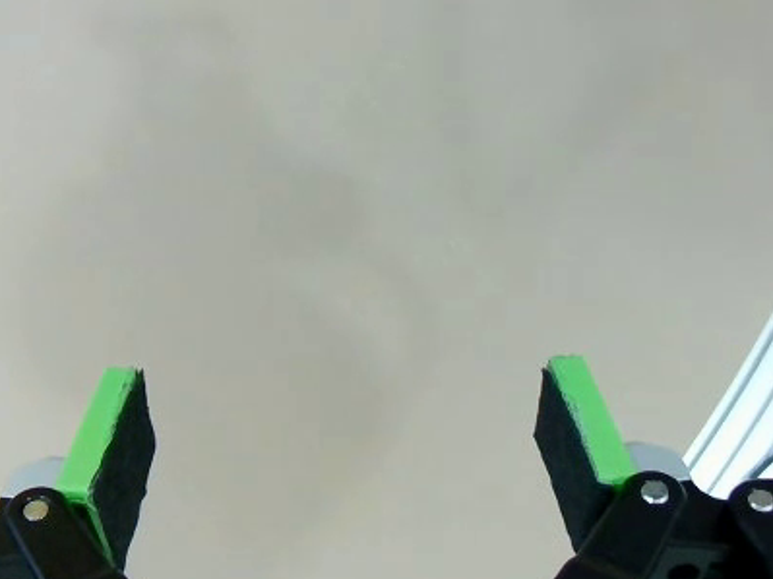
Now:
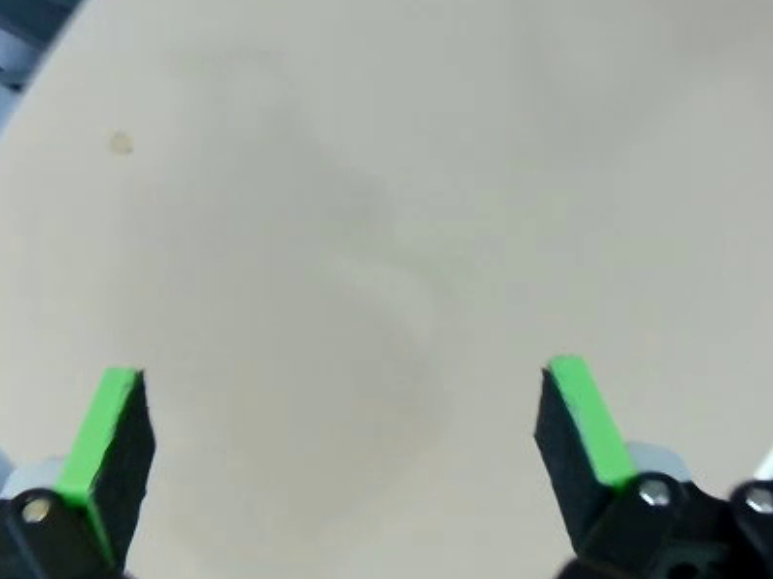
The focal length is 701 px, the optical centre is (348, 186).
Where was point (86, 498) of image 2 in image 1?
on the gripper
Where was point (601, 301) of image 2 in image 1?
[469, 294]
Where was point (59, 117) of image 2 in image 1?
out of view
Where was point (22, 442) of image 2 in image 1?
out of view
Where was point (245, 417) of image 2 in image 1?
[74, 431]
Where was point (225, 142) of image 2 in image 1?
[40, 120]
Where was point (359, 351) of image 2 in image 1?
[190, 357]
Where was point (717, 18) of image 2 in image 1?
out of view
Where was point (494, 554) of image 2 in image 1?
out of view
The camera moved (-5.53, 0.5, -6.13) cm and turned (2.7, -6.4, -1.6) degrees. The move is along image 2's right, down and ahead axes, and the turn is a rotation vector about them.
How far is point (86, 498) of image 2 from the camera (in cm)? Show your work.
Same point in image 1: it moves with the camera, so can't triangulate
Depth ≈ 9.6 cm
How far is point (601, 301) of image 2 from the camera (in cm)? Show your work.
Same point in image 1: (469, 294)
Lens distortion: too large to triangulate
Depth ≈ 41.5 cm
